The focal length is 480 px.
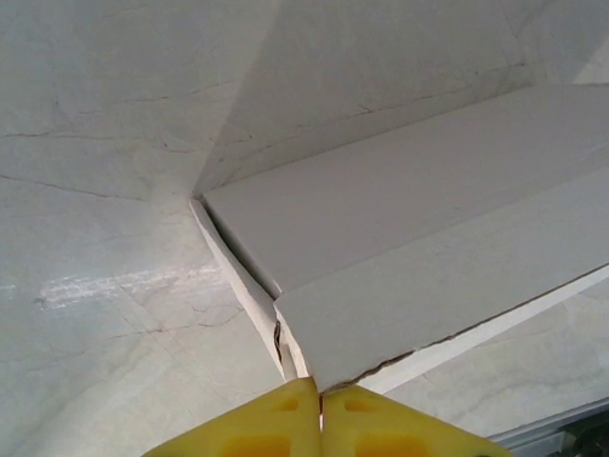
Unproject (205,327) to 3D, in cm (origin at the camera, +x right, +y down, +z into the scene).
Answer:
(-5.0, 5.0, 24.3)

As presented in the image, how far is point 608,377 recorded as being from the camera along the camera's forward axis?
0.41m

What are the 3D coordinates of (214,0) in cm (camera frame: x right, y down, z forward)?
(-3.6, -9.1, 19.0)

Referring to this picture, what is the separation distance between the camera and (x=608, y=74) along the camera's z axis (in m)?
0.28

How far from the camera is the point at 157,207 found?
0.21 m

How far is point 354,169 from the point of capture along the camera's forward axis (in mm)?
192

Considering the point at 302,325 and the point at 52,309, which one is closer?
the point at 302,325

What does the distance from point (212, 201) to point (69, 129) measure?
0.203 ft

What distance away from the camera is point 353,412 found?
2.99 inches

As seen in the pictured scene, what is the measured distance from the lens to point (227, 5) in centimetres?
19.3

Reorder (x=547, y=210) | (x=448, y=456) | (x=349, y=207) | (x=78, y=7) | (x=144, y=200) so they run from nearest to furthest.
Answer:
(x=448, y=456), (x=547, y=210), (x=349, y=207), (x=78, y=7), (x=144, y=200)

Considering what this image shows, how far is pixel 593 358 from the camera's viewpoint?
389 millimetres

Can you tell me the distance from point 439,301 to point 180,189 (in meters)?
0.14

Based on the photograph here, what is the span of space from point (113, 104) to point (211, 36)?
4.8cm

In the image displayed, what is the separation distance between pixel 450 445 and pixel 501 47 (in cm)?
23.6

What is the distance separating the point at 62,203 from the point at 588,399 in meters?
0.44

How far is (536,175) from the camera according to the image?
14.1 cm

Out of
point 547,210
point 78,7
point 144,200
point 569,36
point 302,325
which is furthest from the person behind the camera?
point 569,36

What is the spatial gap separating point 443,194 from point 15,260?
17.2 cm

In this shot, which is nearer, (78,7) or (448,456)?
(448,456)

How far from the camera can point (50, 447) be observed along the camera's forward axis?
236 millimetres

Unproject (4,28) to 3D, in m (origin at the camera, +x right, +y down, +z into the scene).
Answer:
(-0.106, -0.071, 0.170)
